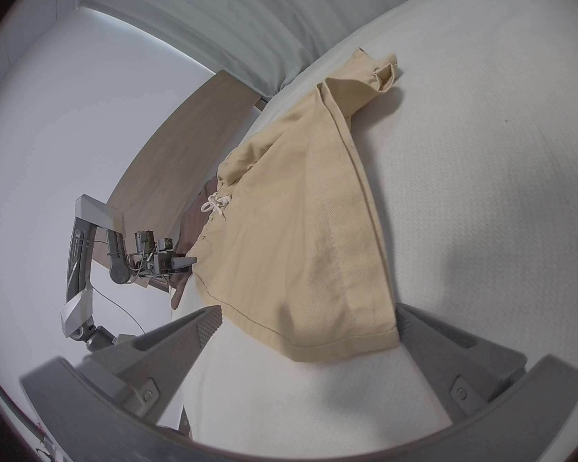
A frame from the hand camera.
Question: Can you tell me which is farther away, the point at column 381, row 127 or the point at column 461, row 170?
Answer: point at column 381, row 127

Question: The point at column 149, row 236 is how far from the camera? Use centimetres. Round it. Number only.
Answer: 41

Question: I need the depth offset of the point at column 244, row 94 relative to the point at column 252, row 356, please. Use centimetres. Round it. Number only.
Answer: 98

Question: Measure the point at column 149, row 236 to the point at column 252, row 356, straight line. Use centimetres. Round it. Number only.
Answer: 46

